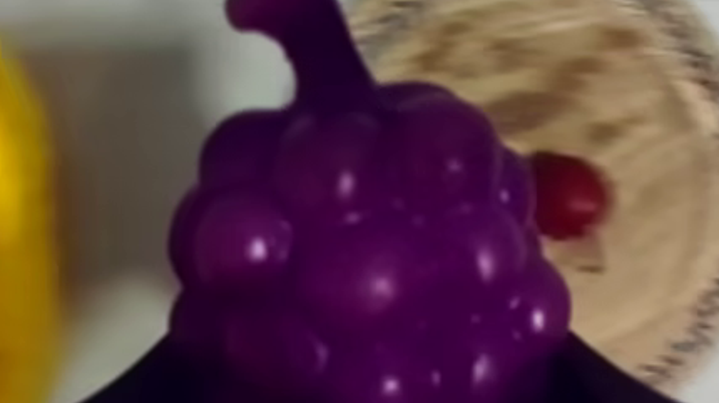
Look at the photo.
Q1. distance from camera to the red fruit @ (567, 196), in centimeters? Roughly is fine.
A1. 38 centimetres

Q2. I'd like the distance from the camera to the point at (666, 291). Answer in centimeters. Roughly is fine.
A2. 42 centimetres

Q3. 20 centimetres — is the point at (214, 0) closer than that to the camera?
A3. no

